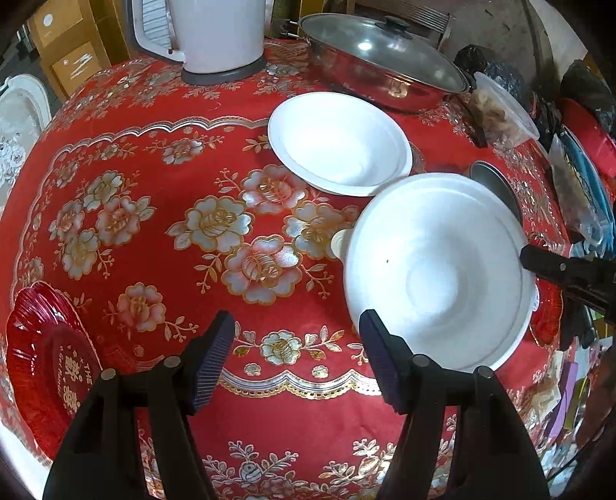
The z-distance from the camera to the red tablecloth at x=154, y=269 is 0.180 metres.
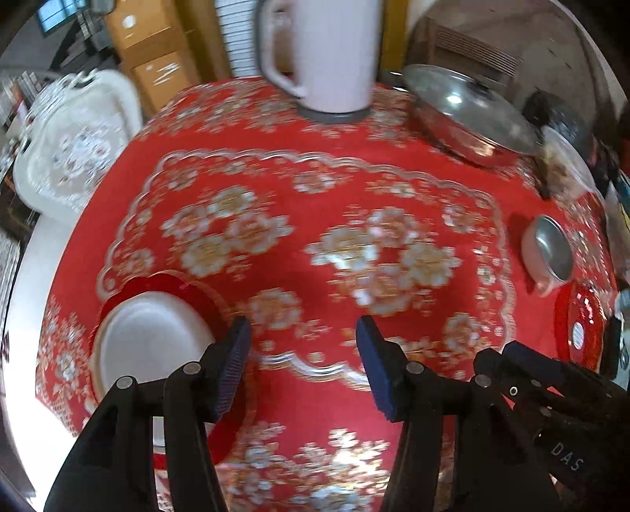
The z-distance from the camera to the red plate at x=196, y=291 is 0.200 metres.
